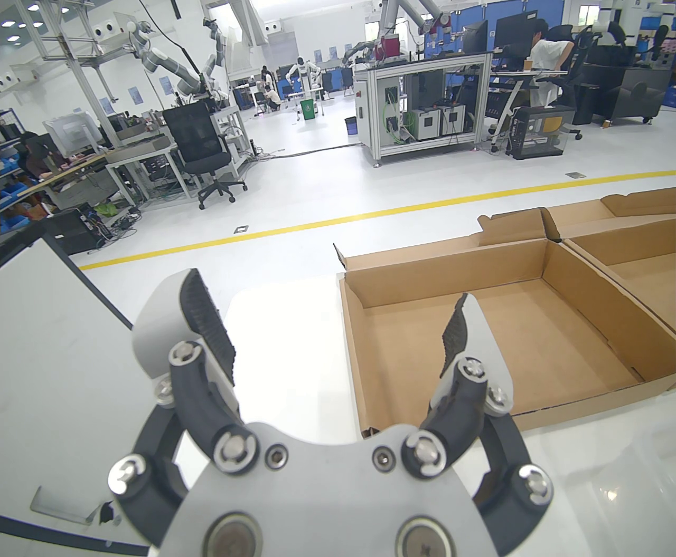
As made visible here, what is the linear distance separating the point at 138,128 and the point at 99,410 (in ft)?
13.57

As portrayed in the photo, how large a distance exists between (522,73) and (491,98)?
24.57 inches

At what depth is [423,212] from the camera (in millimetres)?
2001

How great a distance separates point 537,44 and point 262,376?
367.1 centimetres

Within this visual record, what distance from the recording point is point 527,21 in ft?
6.24

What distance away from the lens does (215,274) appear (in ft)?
6.08

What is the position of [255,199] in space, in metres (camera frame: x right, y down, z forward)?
(-0.813, -0.917, 2.785)

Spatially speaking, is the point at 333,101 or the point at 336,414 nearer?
the point at 336,414

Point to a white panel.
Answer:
(48, 338)

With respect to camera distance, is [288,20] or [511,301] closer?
[511,301]

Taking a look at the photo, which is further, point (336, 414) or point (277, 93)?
point (277, 93)

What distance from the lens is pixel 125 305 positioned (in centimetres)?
174.2

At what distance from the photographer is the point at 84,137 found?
2892mm

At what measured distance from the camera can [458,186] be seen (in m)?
2.26

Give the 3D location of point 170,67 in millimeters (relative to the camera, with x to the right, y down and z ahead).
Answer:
(-1701, -2294, 2517)

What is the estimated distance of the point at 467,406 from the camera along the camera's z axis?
74 millimetres

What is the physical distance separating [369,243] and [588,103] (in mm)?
3684

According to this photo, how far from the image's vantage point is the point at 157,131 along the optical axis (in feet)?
10.08
